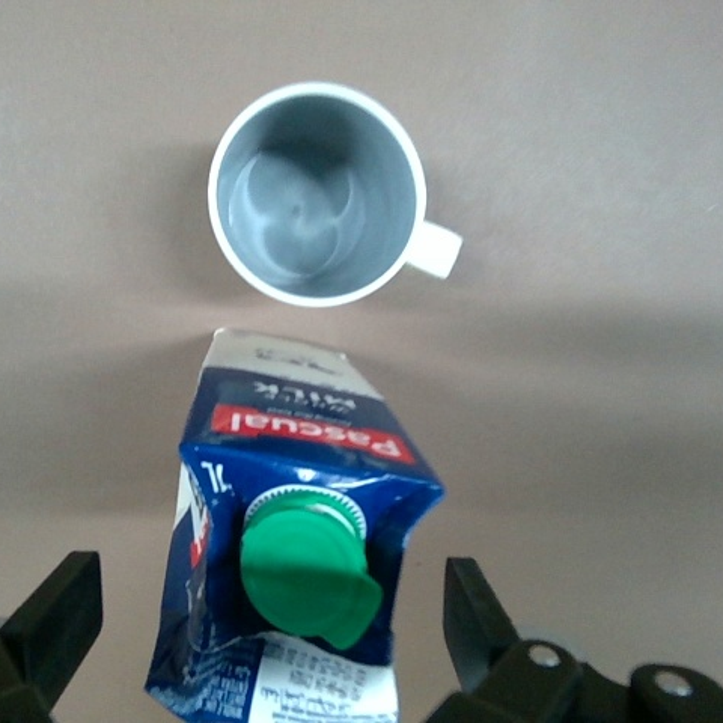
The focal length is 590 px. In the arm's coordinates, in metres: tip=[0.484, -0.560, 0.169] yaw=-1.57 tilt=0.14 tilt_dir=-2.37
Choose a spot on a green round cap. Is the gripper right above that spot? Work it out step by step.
Green round cap: pixel (308, 580)
Going straight down, the gripper lands at: (273, 588)
Gap right in the picture ≈ 0.008 m
Gap up in the picture ≈ 0.014 m
Picture right, in the arm's axes = (cos(yaw), sin(yaw)) = (cos(-1.57), sin(-1.57)) = (0.001, -1.000)
Picture up, in the arm's axes = (-sin(yaw), cos(yaw)) = (1.000, 0.001)
Move = gap right × picture right + gap up × picture up = 0.008 × (0.001, -1.000) + 0.014 × (1.000, 0.001) = (0.014, -0.008) m
Target = tip + move = (0.484, -0.560) + (0.014, -0.008) = (0.498, -0.568) m
Length of the move = √(0.014² + (-0.008)²) = 0.016 m
Lined up (within 0.02 m)? 0.016 < 0.02, so yes
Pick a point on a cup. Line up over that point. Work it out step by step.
Cup: pixel (317, 187)
Going straight down, the gripper lands at: (273, 588)
Gap right in the picture ≈ 0.034 m
Gap up in the picture ≈ 0.127 m
Picture right, in the arm's axes = (cos(yaw), sin(yaw)) = (cos(-1.57), sin(-1.57)) = (0.001, -1.000)
Picture up, in the arm's axes = (-sin(yaw), cos(yaw)) = (1.000, 0.001)
Move = gap right × picture right + gap up × picture up = 0.034 × (0.001, -1.000) + 0.127 × (1.000, 0.001) = (0.127, -0.034) m
Target = tip + move = (0.484, -0.560) + (0.127, -0.034) = (0.611, -0.594) m
Length of the move = √(0.127² + (-0.034)²) = 0.131 m
Lined up before moving (within 0.02 m)? 0.131 ≥ 0.02, so no
